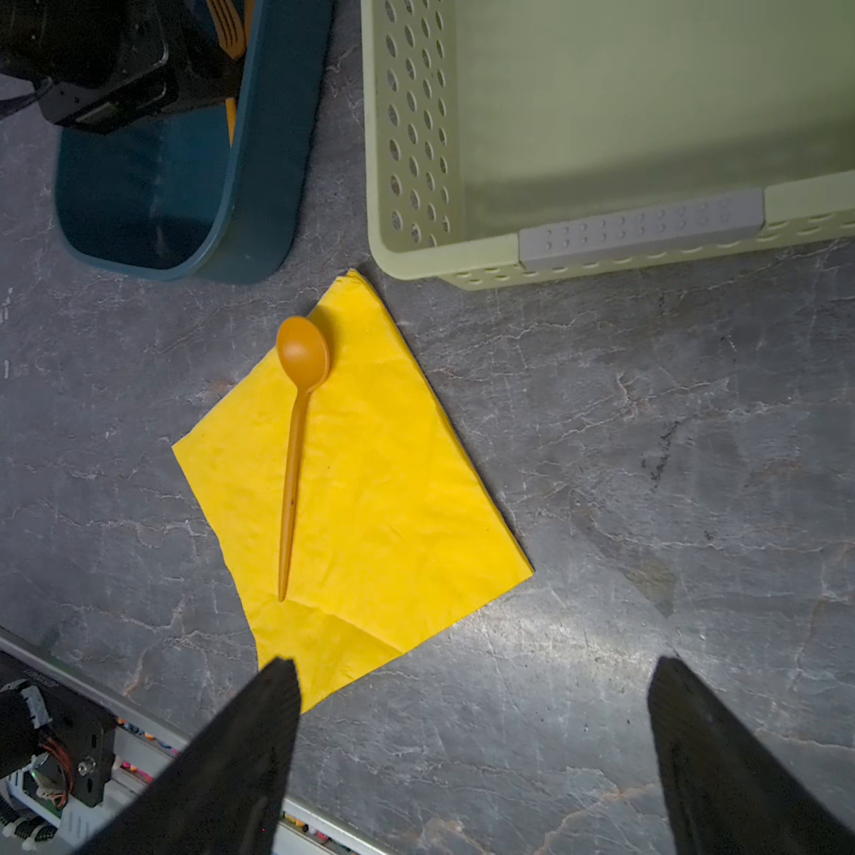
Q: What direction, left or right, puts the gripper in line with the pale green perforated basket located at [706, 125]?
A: Right
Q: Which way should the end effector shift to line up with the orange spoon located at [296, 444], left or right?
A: Left
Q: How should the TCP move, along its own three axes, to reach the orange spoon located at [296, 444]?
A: Left 11.1 cm / down 7.2 cm / forward 21.1 cm
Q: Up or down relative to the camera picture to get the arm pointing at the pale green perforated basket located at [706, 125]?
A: Up
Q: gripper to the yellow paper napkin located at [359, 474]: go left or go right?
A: Left
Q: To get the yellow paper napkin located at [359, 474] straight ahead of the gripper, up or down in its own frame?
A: Down
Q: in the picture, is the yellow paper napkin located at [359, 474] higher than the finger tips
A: Yes
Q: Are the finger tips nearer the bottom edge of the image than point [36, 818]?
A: No
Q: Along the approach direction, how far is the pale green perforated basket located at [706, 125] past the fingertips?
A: 19.7 cm
